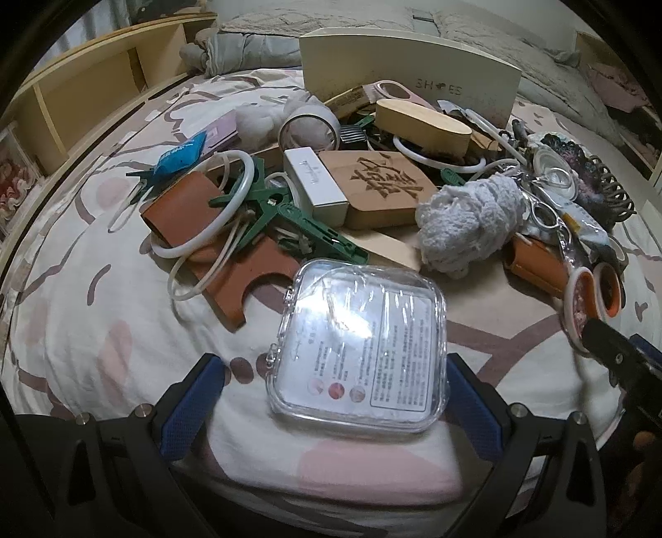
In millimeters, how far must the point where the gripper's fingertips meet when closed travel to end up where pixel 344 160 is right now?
117

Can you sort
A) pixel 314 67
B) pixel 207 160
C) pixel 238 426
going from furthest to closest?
pixel 314 67 → pixel 207 160 → pixel 238 426

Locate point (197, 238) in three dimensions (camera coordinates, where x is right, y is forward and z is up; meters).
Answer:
(-0.065, 0.113, 0.022)

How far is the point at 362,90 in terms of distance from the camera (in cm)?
20.1

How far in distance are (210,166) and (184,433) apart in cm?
16.0

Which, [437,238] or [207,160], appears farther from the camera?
[207,160]

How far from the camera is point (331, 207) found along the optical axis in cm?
12.5

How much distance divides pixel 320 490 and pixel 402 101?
281 mm

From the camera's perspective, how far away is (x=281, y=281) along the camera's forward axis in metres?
0.13

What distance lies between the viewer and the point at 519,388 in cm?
9.2

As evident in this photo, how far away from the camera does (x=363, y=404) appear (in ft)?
0.29

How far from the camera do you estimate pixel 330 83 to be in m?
0.26

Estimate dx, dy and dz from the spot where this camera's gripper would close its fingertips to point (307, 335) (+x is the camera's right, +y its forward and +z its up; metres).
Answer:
(-0.008, -0.031, 0.014)

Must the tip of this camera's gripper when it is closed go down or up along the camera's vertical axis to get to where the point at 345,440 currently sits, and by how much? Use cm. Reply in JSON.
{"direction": "down", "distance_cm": 2.6}

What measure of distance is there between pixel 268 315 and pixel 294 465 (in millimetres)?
68

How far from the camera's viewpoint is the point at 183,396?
0.240 feet

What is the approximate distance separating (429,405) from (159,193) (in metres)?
0.25

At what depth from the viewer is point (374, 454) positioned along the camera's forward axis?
81mm

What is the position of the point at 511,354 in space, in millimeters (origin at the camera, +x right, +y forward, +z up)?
(93, 102, -36)

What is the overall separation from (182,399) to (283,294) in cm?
7.0

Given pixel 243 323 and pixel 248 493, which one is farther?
pixel 243 323

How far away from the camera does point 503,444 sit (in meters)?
0.05

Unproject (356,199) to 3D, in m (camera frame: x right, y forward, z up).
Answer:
(0.015, 0.130, 0.045)

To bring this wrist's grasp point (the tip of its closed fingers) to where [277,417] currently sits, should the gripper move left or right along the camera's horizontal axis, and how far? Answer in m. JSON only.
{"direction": "left", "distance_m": 0.020}

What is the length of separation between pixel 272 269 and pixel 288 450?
85 millimetres

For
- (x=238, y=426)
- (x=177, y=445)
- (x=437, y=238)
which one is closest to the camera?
(x=177, y=445)
